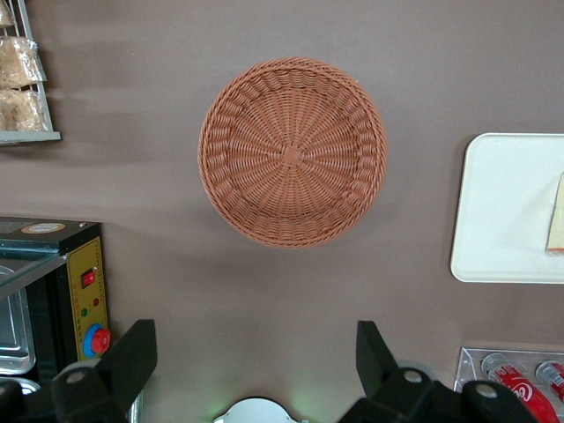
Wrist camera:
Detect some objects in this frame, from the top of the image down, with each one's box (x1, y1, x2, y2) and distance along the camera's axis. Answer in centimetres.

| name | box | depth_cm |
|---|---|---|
| gray wire rack | [0, 0, 61, 145] | 53.1 |
| brown wicker basket | [198, 57, 387, 249] | 57.1 |
| packaged bread | [0, 89, 48, 131] | 53.3 |
| white rectangular tray | [451, 133, 564, 284] | 58.6 |
| black toaster oven | [0, 218, 111, 385] | 52.8 |
| red soda can | [481, 353, 560, 423] | 64.5 |

